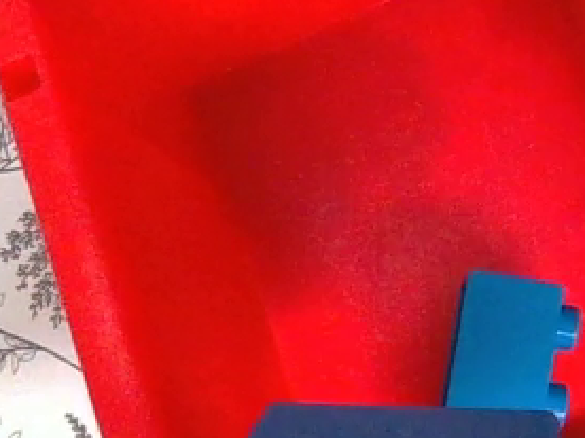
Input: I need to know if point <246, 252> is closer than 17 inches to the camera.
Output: yep
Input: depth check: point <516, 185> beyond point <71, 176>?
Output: yep
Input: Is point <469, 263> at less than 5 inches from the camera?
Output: nope
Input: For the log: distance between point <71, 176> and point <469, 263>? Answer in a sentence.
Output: The 3D distance between point <71, 176> and point <469, 263> comes to 3.8 inches.
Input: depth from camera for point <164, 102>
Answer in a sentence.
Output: In this image, the depth of point <164, 102> is roughly 7.8 inches.
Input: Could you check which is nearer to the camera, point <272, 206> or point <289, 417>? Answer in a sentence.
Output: Checking point <272, 206> against point <289, 417>, the one with less depth is point <289, 417>.
